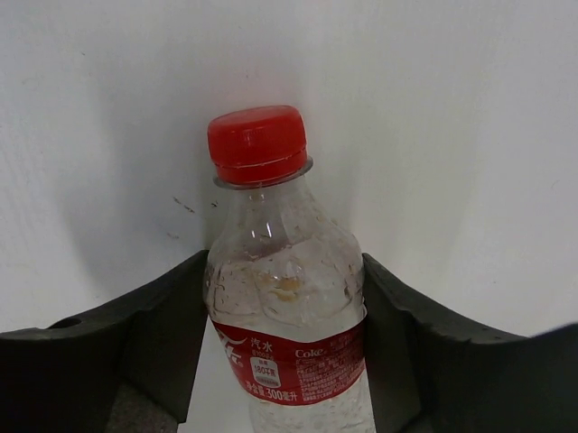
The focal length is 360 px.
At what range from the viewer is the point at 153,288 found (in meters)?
0.101

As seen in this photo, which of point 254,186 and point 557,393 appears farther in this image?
point 254,186

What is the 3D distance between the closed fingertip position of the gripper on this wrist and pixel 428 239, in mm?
77

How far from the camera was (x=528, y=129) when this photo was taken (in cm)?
15.6

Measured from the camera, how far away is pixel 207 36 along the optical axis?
106mm

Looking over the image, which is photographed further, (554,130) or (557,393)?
(554,130)

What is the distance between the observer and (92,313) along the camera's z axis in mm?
84

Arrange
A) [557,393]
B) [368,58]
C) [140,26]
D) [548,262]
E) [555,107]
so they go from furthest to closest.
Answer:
[548,262]
[555,107]
[368,58]
[140,26]
[557,393]

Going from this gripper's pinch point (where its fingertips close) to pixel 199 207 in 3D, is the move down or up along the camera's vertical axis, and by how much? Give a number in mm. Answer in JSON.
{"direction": "up", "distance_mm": 22}

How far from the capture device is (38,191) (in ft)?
0.385

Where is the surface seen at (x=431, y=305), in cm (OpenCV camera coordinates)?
(3.4, 2.3, 8.9)

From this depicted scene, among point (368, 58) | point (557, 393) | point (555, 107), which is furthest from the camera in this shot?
point (555, 107)

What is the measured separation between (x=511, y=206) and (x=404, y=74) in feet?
0.326

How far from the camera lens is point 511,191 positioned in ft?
0.571

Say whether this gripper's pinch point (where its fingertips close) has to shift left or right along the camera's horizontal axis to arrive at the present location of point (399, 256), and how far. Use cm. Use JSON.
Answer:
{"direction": "right", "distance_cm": 5.7}

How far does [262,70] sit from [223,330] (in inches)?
3.41

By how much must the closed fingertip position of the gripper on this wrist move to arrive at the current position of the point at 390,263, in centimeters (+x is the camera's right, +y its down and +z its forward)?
(5.3, 0.6, 3.0)

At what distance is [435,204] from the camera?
6.53 inches

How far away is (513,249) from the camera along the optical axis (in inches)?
7.84

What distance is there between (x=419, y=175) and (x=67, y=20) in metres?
0.135

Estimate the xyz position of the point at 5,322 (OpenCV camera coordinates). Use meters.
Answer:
(-0.117, 0.044, 0.141)

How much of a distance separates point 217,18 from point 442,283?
173 millimetres

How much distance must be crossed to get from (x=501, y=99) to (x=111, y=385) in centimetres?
16.3

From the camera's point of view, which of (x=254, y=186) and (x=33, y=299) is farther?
(x=33, y=299)

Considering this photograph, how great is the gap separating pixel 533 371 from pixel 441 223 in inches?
5.53

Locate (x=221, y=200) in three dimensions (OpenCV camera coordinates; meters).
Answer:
(-0.029, -0.005, 0.136)

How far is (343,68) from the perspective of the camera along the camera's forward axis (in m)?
0.121
